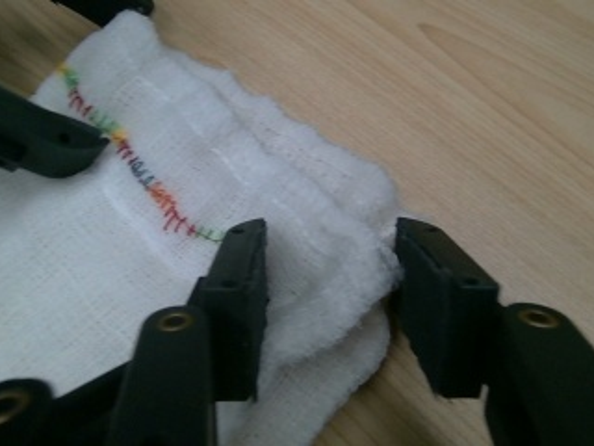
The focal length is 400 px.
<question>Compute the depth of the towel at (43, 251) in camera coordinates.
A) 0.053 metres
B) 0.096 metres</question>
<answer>B)</answer>
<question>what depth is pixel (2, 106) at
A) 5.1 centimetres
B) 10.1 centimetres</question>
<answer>B)</answer>
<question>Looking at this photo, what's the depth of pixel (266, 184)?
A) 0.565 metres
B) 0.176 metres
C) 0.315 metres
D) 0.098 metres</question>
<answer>D)</answer>
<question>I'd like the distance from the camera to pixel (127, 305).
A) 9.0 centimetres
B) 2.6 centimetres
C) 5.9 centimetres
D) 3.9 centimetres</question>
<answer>A)</answer>
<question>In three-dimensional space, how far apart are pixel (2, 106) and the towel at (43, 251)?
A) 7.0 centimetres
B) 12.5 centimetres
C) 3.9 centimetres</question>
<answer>C)</answer>
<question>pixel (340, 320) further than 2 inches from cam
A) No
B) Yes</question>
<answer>B)</answer>
